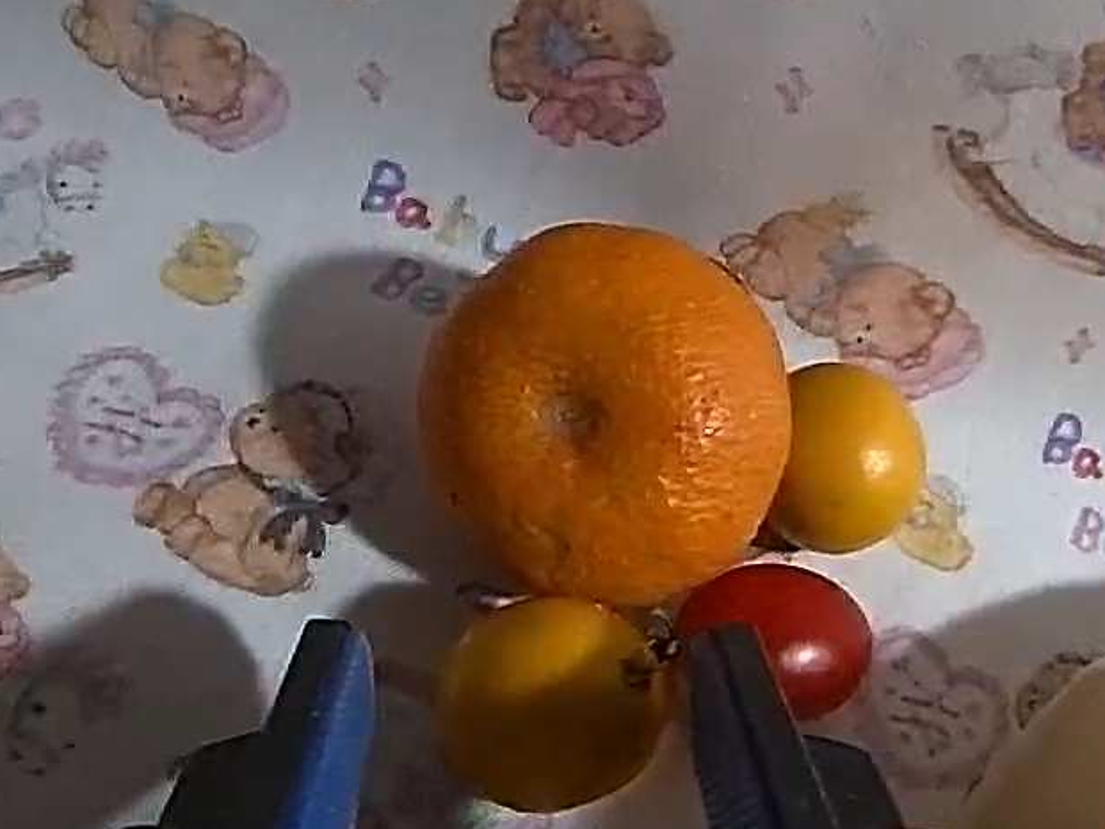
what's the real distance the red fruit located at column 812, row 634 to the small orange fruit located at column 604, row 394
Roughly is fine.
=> About 4cm.
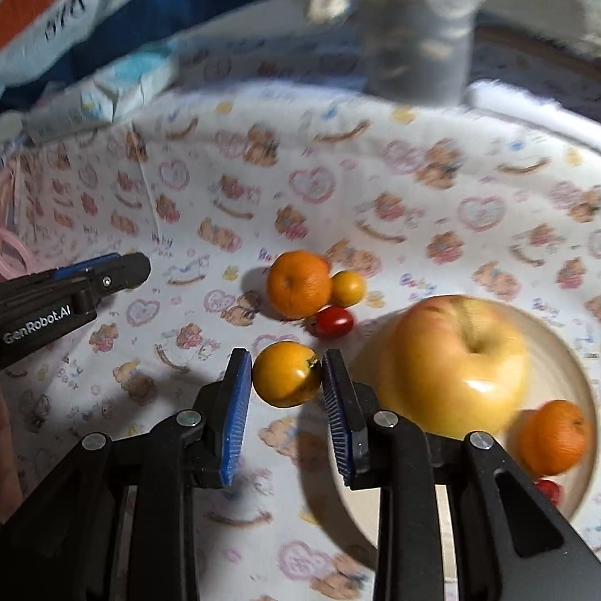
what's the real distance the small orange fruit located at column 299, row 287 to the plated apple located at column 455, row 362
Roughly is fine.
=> About 12cm.
